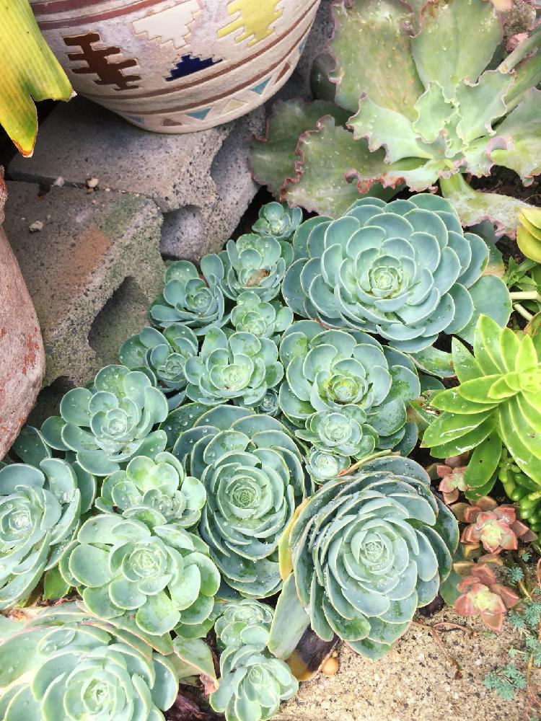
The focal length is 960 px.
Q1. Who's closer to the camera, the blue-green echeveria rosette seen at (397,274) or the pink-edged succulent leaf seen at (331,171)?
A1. The blue-green echeveria rosette

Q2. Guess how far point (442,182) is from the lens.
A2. 0.886 metres

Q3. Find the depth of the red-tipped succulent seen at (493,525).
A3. 0.738 metres

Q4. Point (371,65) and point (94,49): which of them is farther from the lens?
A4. Point (371,65)

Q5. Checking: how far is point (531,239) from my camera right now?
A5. 0.804 metres

